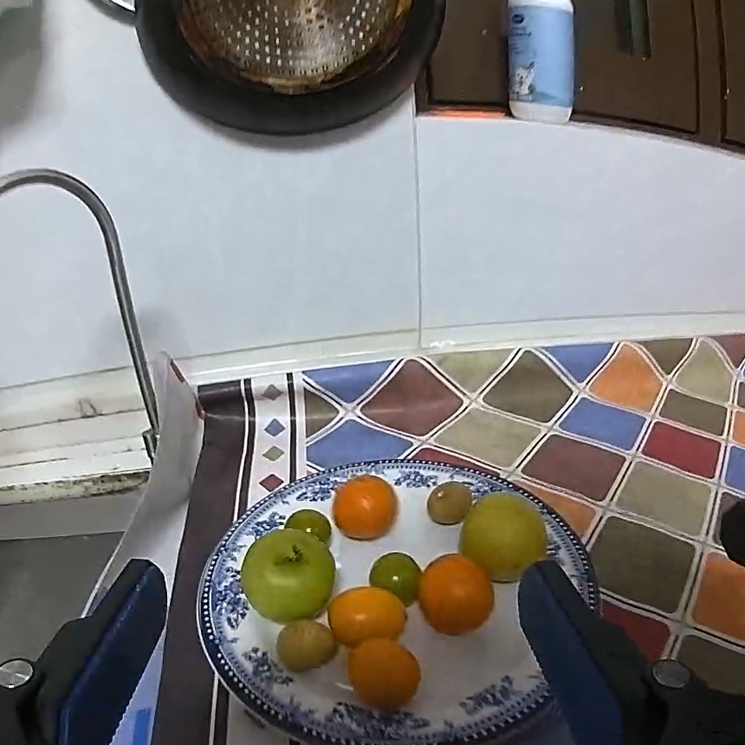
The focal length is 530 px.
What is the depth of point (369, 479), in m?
0.325
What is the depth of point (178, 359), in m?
0.451
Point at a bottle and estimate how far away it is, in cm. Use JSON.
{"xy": [538, 9], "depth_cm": 33.0}
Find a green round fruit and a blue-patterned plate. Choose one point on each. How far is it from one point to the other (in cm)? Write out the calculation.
Green round fruit: pixel (288, 565), depth ~ 25.6 cm
Blue-patterned plate: pixel (480, 683), depth ~ 22.6 cm
Offset across the image ~ 10.7 cm
Depth offset = 25.6 - 22.6 = 3.0 cm
Distance = sqrt(offset across the image**2 + depth offset**2) = sqrt(10.7**2 + 3.0**2) = 11.1 cm
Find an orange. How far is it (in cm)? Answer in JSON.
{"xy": [456, 588], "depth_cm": 24.5}
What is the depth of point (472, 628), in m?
0.246
